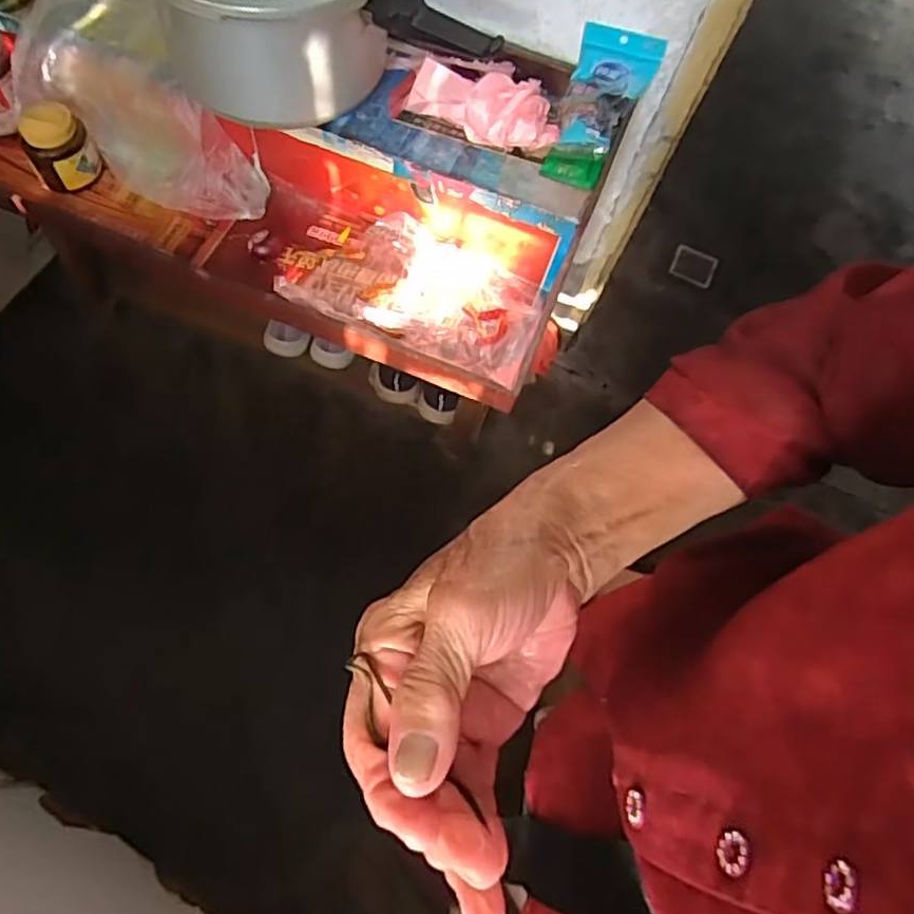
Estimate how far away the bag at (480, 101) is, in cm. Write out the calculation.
Edge pixels: (403, 100), (559, 137)
Physical size ~ 19.0 cm
Size in pixels = sqrt((559 - 403)**2 + (137 - 100)**2) = 160 px
Focal length ~ 680 px
Depth = focal length * physical size / size in pixels = 680 * 19.0 / 160 = 80.8 cm
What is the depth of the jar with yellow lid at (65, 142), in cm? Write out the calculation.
Edge pixels: (35, 104), (83, 190)
Physical size ~ 13.0 cm
Size in pixels = sqrt((83 - 35)**2 + (190 - 104)**2) = 98 px
Depth = focal length * physical size / size in pixels = 680 * 13.0 / 98 = 90.2 cm
